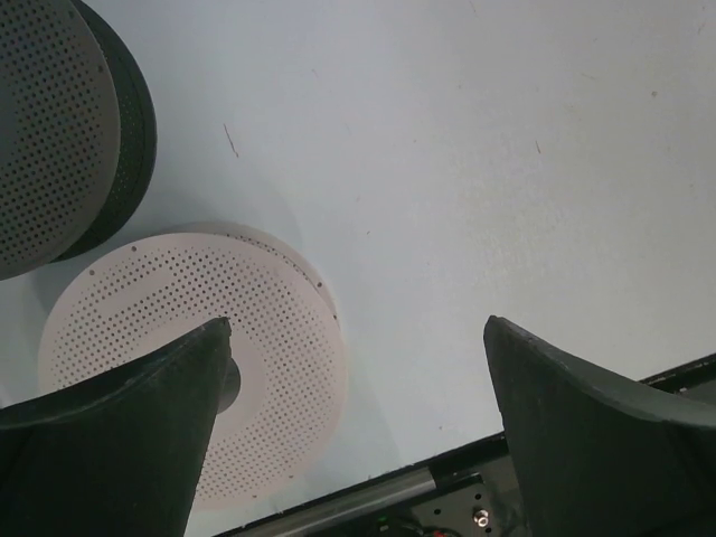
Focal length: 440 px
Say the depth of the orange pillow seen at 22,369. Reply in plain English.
The camera can't see the orange pillow from here.
